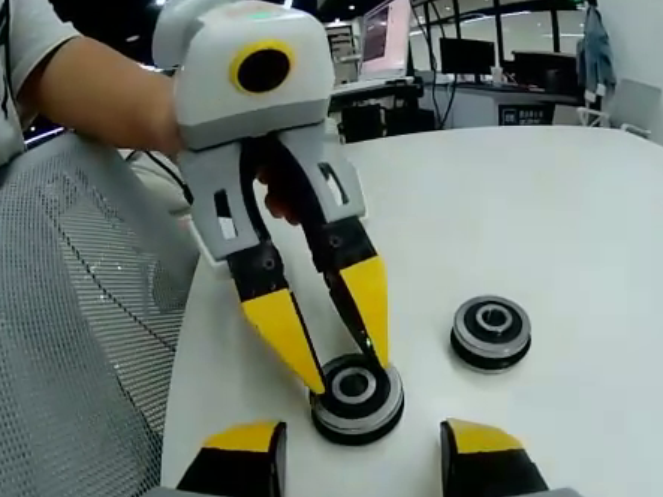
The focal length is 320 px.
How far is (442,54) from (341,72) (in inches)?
83.66

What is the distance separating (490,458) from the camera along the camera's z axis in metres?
0.059

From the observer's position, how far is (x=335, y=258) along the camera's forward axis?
135 mm

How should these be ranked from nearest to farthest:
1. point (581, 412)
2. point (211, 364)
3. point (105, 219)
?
point (581, 412), point (211, 364), point (105, 219)

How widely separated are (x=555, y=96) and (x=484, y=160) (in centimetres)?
198.2

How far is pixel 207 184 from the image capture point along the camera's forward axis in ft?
0.461

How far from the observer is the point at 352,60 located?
3803mm

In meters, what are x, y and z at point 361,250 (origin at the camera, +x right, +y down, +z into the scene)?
(0.013, 0.001, 0.139)

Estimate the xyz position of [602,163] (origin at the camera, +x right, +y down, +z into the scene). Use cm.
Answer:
(45.0, -15.7, 37.5)

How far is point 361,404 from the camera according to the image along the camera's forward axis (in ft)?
0.386

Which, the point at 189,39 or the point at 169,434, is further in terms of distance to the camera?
the point at 169,434

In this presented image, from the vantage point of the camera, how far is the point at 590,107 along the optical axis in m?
1.541

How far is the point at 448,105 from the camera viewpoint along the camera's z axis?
7.027 feet

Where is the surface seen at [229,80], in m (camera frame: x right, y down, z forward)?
(-0.043, -0.070, 0.113)

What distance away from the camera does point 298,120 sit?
0.501 ft

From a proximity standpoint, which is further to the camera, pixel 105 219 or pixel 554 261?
pixel 105 219

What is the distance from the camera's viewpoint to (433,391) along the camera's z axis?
135 millimetres

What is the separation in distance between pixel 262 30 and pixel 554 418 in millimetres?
208

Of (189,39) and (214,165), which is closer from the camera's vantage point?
(189,39)

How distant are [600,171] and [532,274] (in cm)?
34.4

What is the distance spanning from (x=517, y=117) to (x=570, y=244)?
80.04 inches

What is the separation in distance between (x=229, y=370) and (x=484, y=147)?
1.670 feet

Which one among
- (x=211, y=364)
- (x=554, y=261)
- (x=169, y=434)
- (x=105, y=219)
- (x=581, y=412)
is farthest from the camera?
(x=105, y=219)
